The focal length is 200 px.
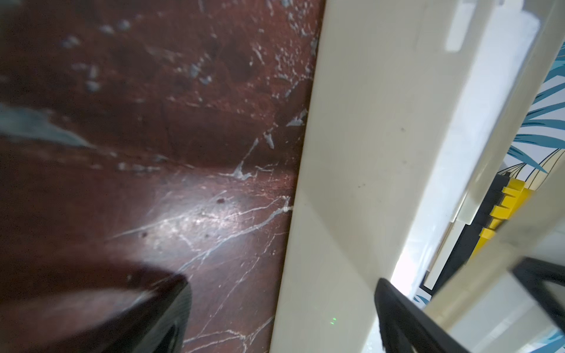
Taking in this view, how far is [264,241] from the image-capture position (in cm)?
12.7

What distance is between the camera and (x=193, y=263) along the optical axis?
94 mm

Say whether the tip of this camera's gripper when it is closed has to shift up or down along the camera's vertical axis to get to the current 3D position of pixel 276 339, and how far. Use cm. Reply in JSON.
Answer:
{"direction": "down", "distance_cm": 8.4}

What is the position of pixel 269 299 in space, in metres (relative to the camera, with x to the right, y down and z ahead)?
(-0.009, 0.089, 0.153)

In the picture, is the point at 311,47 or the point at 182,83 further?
the point at 311,47

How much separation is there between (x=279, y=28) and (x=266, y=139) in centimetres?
4.5

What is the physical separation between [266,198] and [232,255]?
35 millimetres

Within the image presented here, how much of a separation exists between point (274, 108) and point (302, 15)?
0.041m

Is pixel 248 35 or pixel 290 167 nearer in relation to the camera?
pixel 248 35

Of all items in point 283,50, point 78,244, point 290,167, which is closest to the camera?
point 78,244

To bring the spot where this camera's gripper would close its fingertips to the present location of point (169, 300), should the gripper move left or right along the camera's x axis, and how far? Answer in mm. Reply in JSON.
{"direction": "left", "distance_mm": 45}

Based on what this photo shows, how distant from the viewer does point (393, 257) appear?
0.098 metres

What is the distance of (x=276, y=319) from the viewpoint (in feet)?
0.554

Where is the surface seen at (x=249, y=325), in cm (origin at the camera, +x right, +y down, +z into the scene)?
(-2.4, 10.4, 14.7)

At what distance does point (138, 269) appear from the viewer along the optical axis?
0.255ft

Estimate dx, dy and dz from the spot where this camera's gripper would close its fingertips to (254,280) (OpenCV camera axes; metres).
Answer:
(-0.018, 0.015, 0.038)

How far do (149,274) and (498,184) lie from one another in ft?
2.214

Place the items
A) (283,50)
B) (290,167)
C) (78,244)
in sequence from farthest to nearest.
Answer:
(290,167) > (283,50) > (78,244)

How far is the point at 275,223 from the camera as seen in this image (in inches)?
5.06

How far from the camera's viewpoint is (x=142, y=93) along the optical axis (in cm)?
6.1

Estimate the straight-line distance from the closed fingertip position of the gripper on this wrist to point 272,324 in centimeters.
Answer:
10.3

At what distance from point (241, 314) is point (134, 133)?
0.413ft

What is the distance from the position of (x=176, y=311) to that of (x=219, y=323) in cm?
5.1

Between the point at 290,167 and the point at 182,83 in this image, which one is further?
the point at 290,167

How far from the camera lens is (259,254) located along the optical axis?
0.127m

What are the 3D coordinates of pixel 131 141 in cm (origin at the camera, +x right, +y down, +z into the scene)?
(-4.8, -1.0, 6.3)

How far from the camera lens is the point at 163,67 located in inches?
2.46
